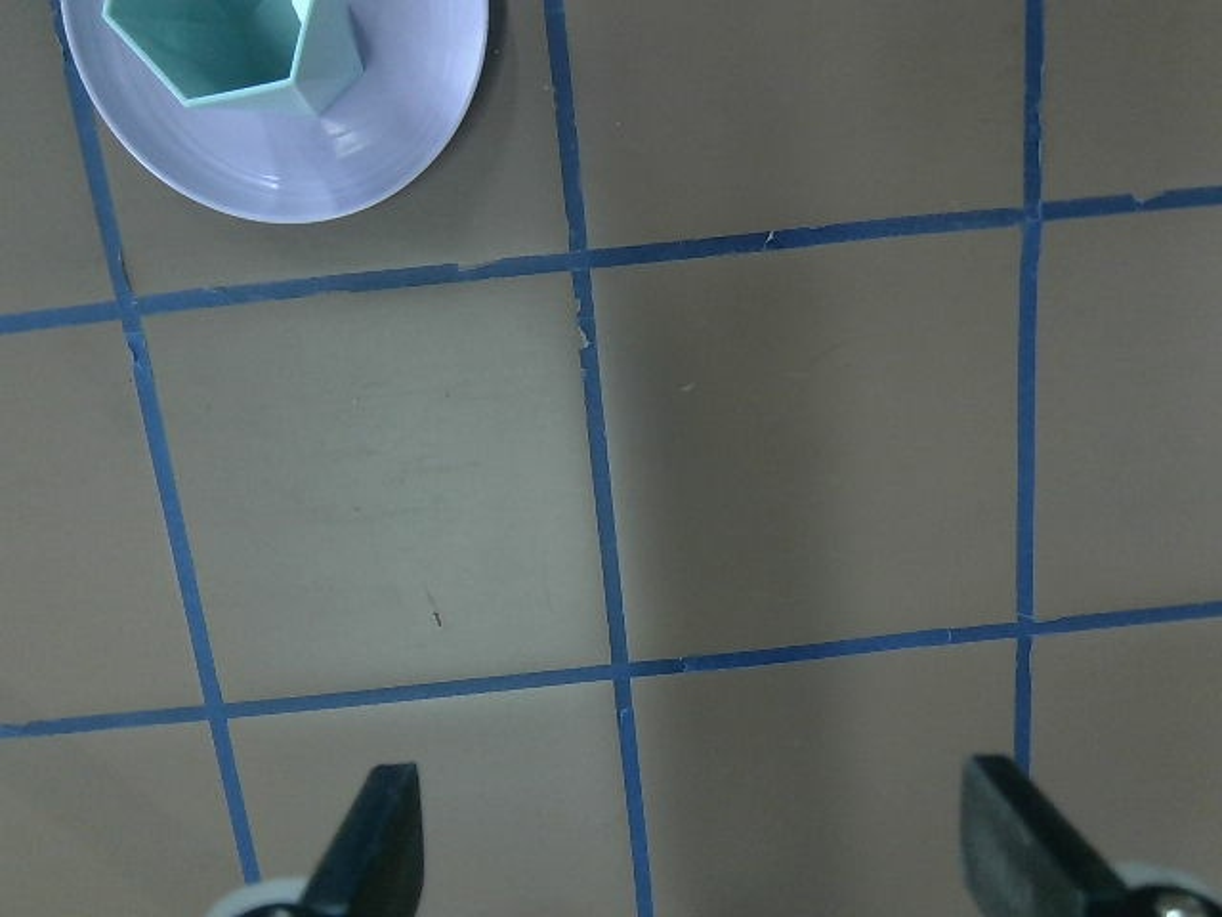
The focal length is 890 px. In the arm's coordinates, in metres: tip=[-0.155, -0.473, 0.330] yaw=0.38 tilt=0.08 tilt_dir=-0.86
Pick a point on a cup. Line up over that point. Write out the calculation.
Cup: at (220, 48)
Spot straight below the gripper: (625, 448)
Gap right in the image: about -0.187 m
Gap up in the image: about 0.204 m
Image right, in the arm's axes = (cos(yaw), sin(yaw)) = (cos(0.38), sin(0.38)) = (0.929, 0.371)
Image up, in the arm's axes = (-sin(yaw), cos(yaw)) = (-0.371, 0.929)
Move = gap right * image right + gap up * image up = -0.187 * (0.929, 0.371) + 0.204 * (-0.371, 0.929) = (-0.249, 0.120) m
New position = tip + move = (-0.155, -0.473) + (-0.249, 0.120) = (-0.404, -0.353) m
Distance to move = sqrt((-0.249)^2 + 0.120^2) = 0.276 m
Already lined up (within 0.02 m)? 0.276 >= 0.02, so no
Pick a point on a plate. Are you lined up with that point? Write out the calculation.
Plate: at (361, 142)
Spot straight below the gripper: (625, 448)
Gap right in the image: about -0.130 m
Gap up in the image: about 0.164 m
Image right, in the arm's axes = (cos(yaw), sin(yaw)) = (cos(0.38), sin(0.38)) = (0.929, 0.371)
Image up, in the arm's axes = (-sin(yaw), cos(yaw)) = (-0.371, 0.929)
Move = gap right * image right + gap up * image up = -0.130 * (0.929, 0.371) + 0.164 * (-0.371, 0.929) = (-0.182, 0.104) m
New position = tip + move = (-0.155, -0.473) + (-0.182, 0.104) = (-0.337, -0.369) m
Distance to move = sqrt((-0.182)^2 + 0.104^2) = 0.210 m
Lined up (within 0.02 m)? 0.210 >= 0.02, so no
